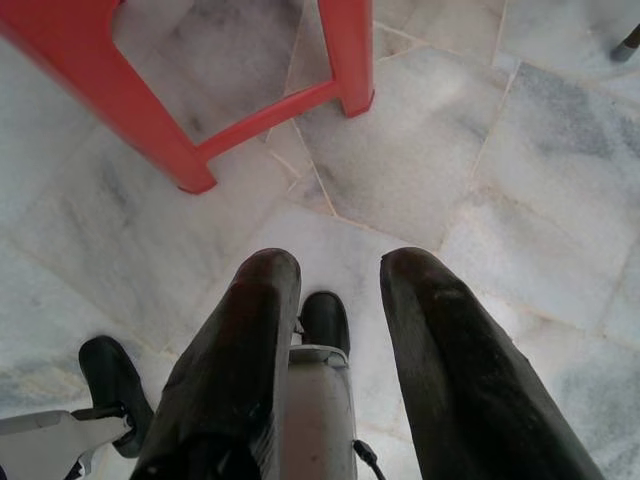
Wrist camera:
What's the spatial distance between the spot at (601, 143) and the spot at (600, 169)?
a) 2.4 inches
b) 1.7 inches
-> b
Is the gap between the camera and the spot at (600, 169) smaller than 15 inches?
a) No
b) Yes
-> a
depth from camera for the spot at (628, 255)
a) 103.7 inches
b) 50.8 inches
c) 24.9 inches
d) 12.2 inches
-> c
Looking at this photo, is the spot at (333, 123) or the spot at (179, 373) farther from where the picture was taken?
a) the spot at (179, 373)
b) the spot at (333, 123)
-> b
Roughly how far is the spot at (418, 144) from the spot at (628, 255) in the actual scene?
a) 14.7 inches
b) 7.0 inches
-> a
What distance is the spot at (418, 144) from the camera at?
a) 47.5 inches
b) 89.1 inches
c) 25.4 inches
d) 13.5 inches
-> c
